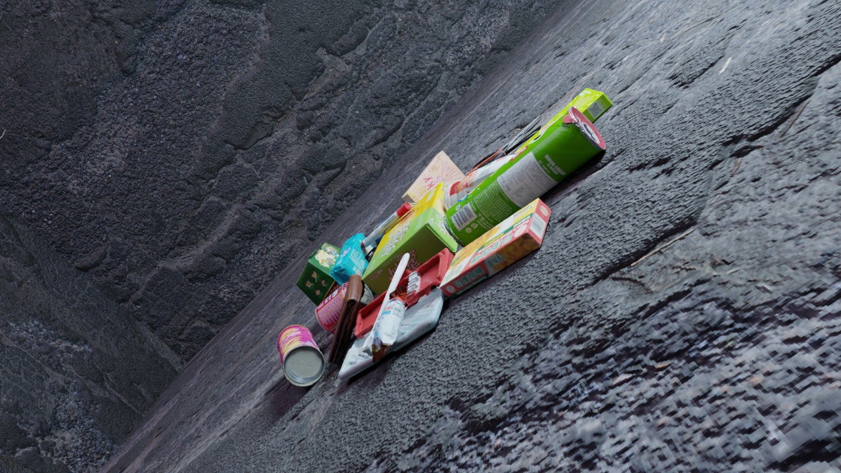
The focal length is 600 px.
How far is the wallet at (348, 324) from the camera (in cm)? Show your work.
Edges: (359, 275), (336, 363)
Physical size: about 14.7 cm
Apparent size = sqrt((359 - 336)^2 + (363 - 275)^2) = 91 px
Depth = focal length * physical size / apparent size = 600 * 14.7 / 91 = 96.9 cm
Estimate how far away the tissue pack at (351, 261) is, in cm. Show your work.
Edges: (363, 234), (339, 284)
Physical size: about 11.0 cm
Apparent size = sqrt((363 - 339)^2 + (284 - 234)^2) = 55 px
Depth = focal length * physical size / apparent size = 600 * 11.0 / 55 = 120.0 cm
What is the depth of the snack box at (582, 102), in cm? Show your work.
Edges: (516, 154), (591, 88)
Physical size: about 15.7 cm
Apparent size = sqrt((591 - 516)^2 + (154 - 88)^2) = 100 px
Depth = focal length * physical size / apparent size = 600 * 15.7 / 100 = 94.2 cm
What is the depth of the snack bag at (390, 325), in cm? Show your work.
Edges: (397, 296), (376, 362)
Physical size: about 9.0 cm
Apparent size = sqrt((397 - 376)^2 + (362 - 296)^2) = 69 px
Depth = focal length * physical size / apparent size = 600 * 9.0 / 69 = 78.3 cm
